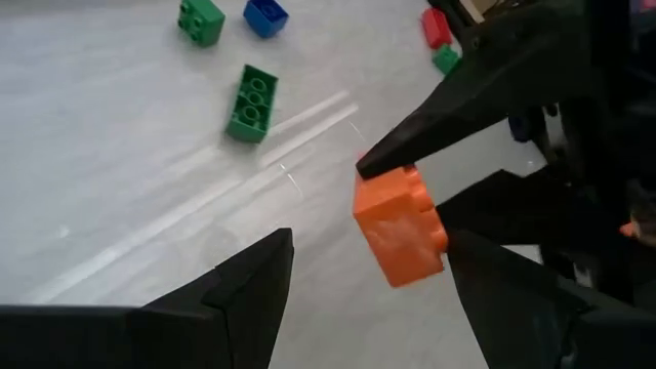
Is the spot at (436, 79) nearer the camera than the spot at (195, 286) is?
no
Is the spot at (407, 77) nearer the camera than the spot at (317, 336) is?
no
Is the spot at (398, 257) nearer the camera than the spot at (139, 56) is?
yes
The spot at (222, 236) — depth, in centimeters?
I'd estimate 24.7 cm.
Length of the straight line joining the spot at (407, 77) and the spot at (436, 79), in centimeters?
Close to 6.1 cm.
